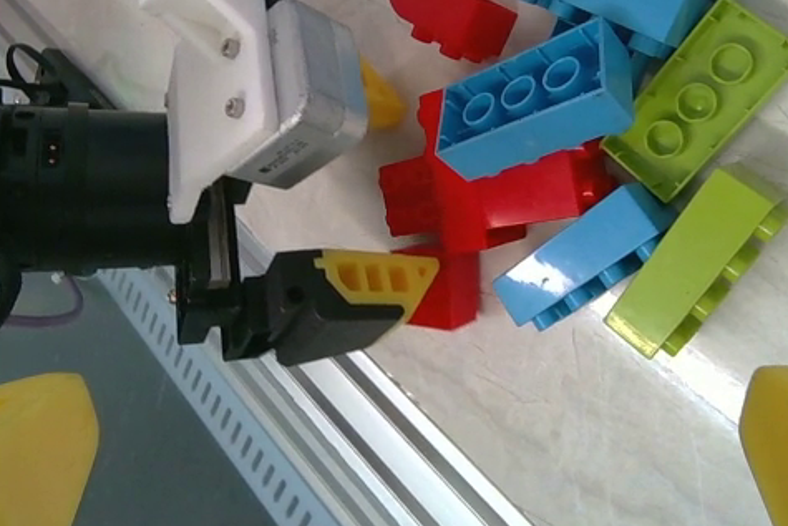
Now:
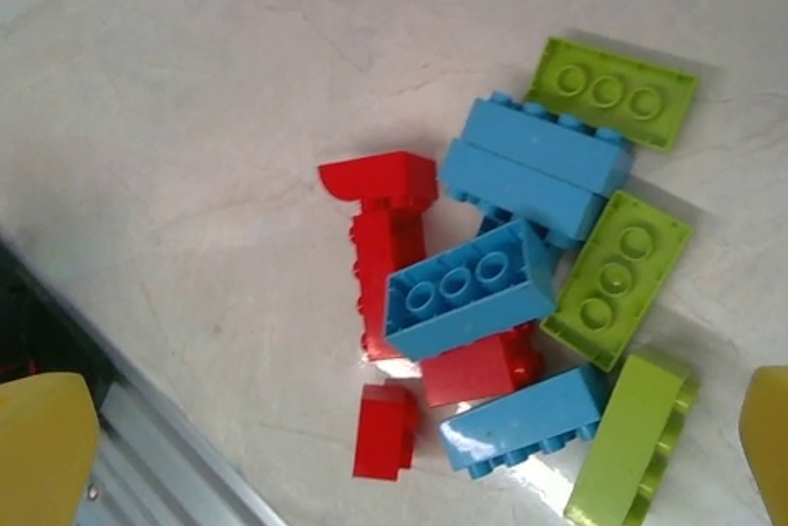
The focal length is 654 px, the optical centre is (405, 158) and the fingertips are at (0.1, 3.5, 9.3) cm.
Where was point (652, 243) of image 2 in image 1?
[752, 64]
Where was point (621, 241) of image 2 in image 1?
[714, 59]
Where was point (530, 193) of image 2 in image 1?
out of view
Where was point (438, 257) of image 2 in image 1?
[500, 65]
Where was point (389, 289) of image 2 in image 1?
[445, 102]
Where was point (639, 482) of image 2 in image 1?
[694, 303]
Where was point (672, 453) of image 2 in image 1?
[740, 280]
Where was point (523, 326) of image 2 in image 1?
[594, 142]
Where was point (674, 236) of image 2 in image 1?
[782, 58]
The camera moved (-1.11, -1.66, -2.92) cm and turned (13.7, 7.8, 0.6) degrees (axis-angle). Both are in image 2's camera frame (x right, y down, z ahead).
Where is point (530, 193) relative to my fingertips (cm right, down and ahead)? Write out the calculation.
In image 1: out of view, so can't triangulate
Depth ≈ 25.4 cm
Right of the camera = (x - centre x) * depth / focal length = (530 - 405) * 25.4 / 654 = 4.9 cm
Down from the camera = (y - centre y) * depth / focal length = (193 - 158) * 25.4 / 654 = 1.4 cm
From the fingertips = (right, down, depth) - fingertips = (4.9, 1.4, 25.4) - (0.1, 3.5, 9.3) = (4.8, -2.1, 16.1) cm
Would closing now pinch that exact spot? no
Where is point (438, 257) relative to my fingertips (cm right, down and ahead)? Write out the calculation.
In image 1: (500, 65)
Lens distortion: small
Corrected for the turn = (500, 65) rotated by (-13.7, -7.8, -0.6) degrees = (409, 222)
Shift in y = 222 - 257 = -35 px
Pixels from centre = 222 - 158 = 64 px
Depth = (focal length * move down - pixels from centre * move ahead) / shift = (654 * (-1.66) - 64 * (-2.92)) / (-35) = (-1085.64 - (-186.88)) / (-35) = -898.76 / (-35) = 25.7 cm
Right of the camera = (x - centre x) * depth / focal length = (438 - 405) * 25.7 / 654 = 1.3 cm
Down from the camera = (y - centre y) * depth / focal length = (257 - 158) * 25.7 / 654 = 3.9 cm
From the fingertips = (right, down, depth) - fingertips = (1.3, 3.9, 25.7) - (0.1, 3.5, 9.3) = (1.2, 0.4, 16.4) cm
Would closing now pinch that exact spot? no
